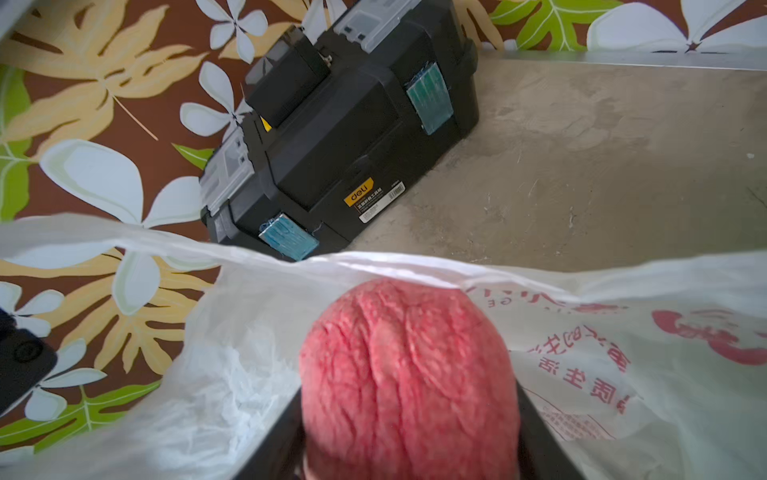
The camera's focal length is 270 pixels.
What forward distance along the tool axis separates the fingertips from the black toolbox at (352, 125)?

284 millimeters

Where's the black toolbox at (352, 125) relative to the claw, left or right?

Left

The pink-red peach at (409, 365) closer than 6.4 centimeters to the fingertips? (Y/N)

Y

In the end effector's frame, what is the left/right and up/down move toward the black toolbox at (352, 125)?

Left by 38 millimeters / up by 58 millimeters

